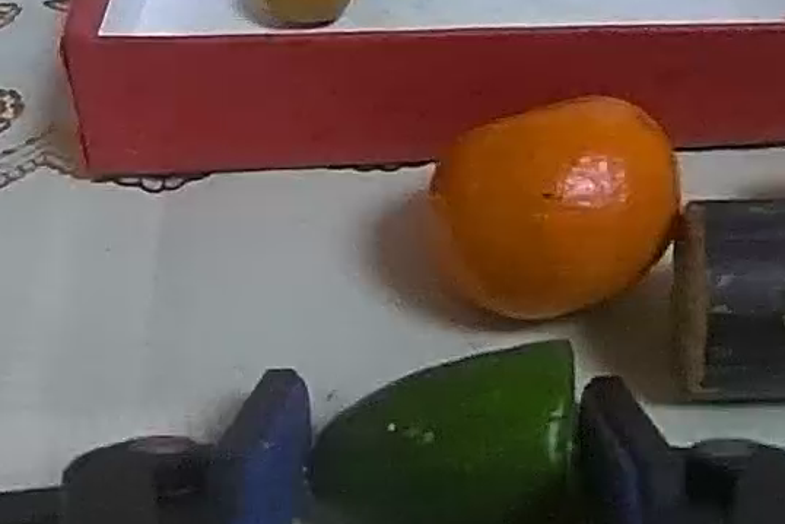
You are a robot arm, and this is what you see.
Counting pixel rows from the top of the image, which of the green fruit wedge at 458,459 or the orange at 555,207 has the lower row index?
the orange

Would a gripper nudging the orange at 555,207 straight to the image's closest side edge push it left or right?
right

